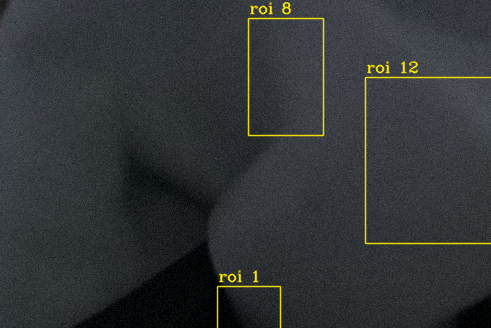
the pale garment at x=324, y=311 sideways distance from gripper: 6 mm left
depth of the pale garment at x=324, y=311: 76 mm
